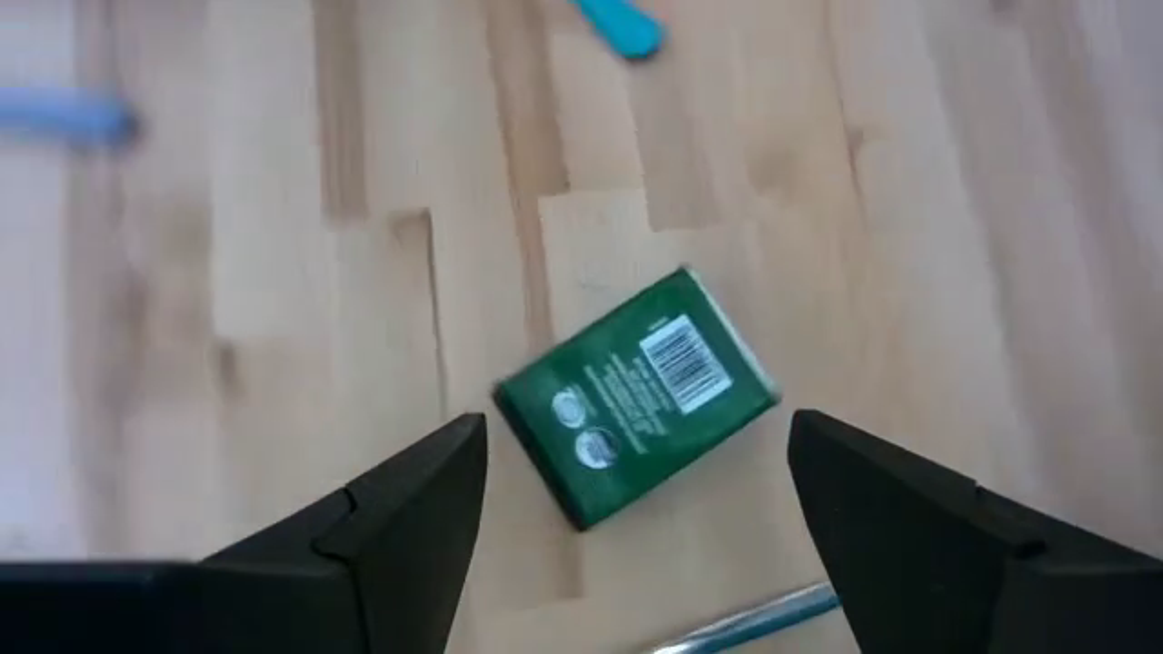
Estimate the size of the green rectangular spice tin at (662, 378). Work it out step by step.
Real size: about 8.0 cm
Opposite edges: (535, 463), (735, 331)
Apparent size = sqrt((735 - 535)^2 + (463 - 331)^2) = 240 px
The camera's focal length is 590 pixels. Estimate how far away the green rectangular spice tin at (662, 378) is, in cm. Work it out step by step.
Depth = focal length * real size / apparent size = 590 * 8.0 / 240 = 19.7 cm
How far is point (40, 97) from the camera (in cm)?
24.1
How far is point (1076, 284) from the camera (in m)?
0.237
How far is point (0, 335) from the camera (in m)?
0.227
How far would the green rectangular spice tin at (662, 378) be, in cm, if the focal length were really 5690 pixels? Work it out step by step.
Depth = focal length * real size / apparent size = 5690 * 8.0 / 240 = 189.7 cm
